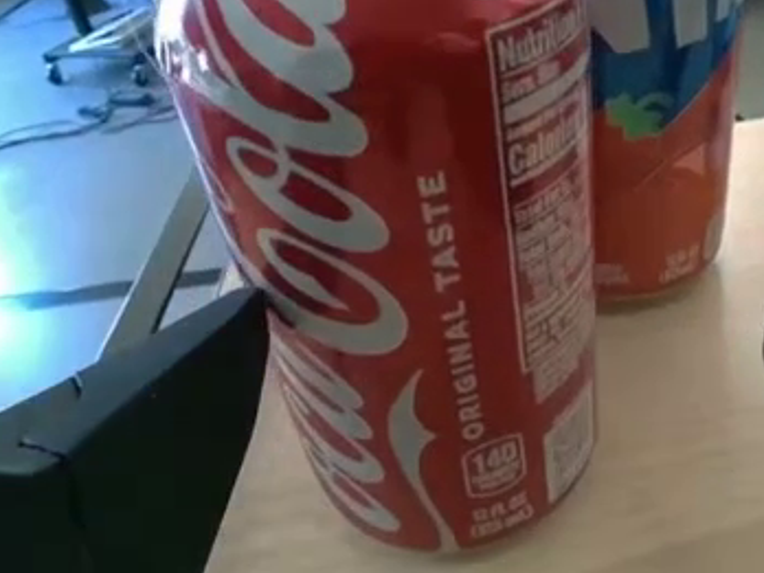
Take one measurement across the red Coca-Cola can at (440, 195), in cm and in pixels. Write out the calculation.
Real size ≈ 5.6 cm
Edge pixels: (216, 215), (588, 183)
Apparent size = √((588 - 216)² + (215 - 183)²) = 373 px
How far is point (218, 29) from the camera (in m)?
0.085
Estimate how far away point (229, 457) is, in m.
0.091
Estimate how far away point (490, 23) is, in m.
0.087
